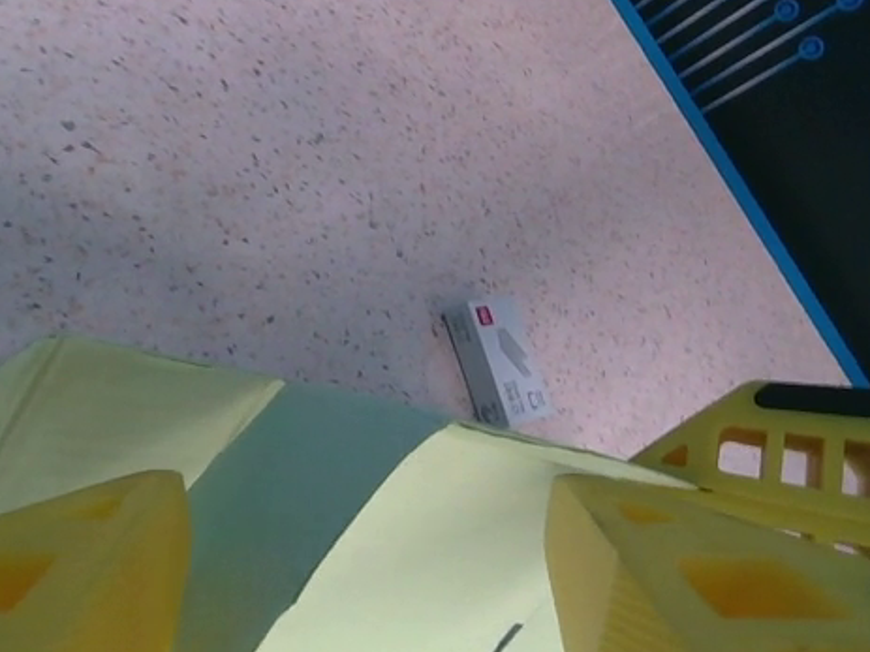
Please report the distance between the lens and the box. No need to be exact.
31 cm
